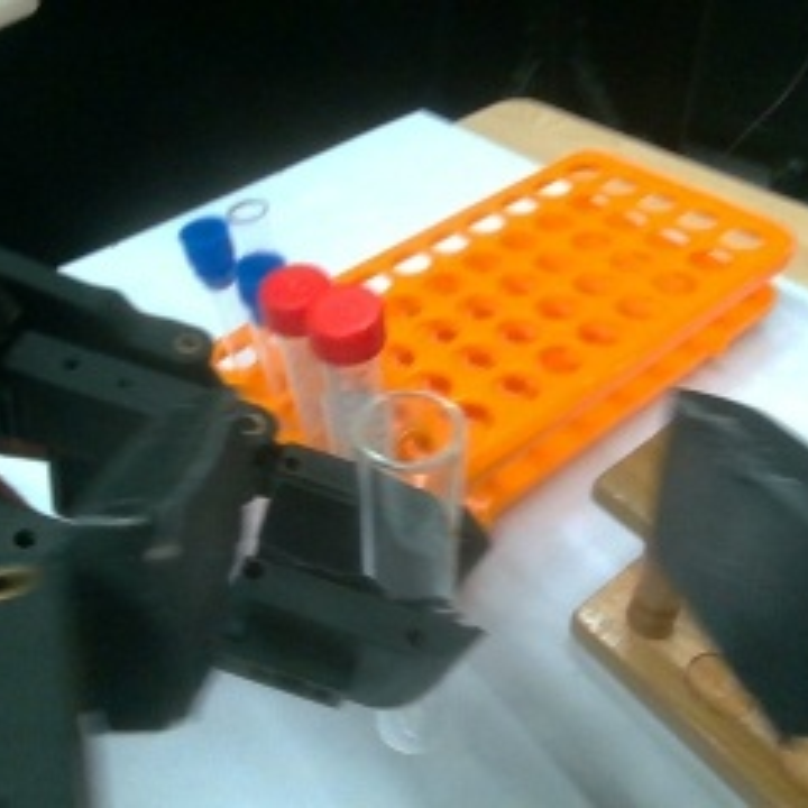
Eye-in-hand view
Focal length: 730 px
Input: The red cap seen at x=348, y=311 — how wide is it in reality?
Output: about 1.9 cm
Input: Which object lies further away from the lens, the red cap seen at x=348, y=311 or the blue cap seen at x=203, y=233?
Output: the blue cap
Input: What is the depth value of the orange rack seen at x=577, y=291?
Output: about 30.1 cm
